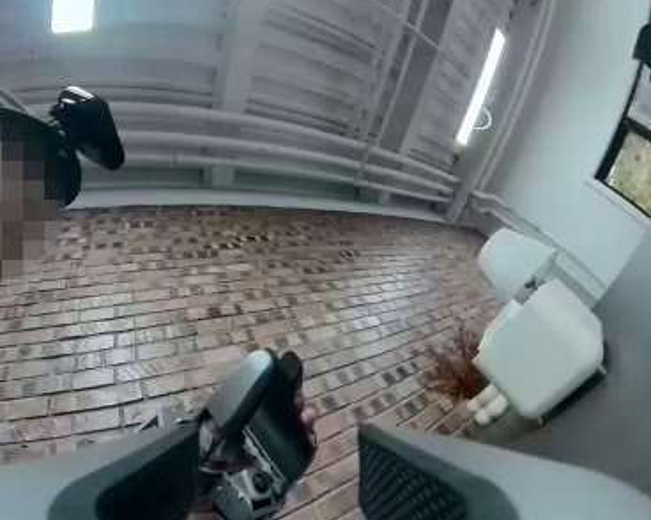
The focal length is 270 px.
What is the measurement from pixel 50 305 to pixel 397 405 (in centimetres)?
107.8

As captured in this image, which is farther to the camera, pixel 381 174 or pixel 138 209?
pixel 381 174

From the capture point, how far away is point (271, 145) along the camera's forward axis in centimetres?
157.8

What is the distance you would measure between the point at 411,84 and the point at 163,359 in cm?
272.4

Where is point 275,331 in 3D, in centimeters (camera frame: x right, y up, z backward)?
(-15.2, -22.0, -79.0)

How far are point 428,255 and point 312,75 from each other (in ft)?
5.152

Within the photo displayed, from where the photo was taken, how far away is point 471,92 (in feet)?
9.309

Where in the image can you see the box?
[549,345]

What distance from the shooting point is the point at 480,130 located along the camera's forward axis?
290.1 cm

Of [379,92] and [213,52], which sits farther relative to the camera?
[379,92]

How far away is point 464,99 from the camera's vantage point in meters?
2.851

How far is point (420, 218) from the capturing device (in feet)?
9.110

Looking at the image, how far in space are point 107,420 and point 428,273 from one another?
65.74 inches

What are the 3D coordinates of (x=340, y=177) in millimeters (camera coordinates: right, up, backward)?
(122, 622, -2041)

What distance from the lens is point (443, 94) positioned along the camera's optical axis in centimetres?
264.5

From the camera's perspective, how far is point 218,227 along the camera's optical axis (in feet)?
4.034

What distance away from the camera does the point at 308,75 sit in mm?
1864

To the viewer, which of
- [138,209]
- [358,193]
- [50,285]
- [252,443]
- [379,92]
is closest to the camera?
[252,443]
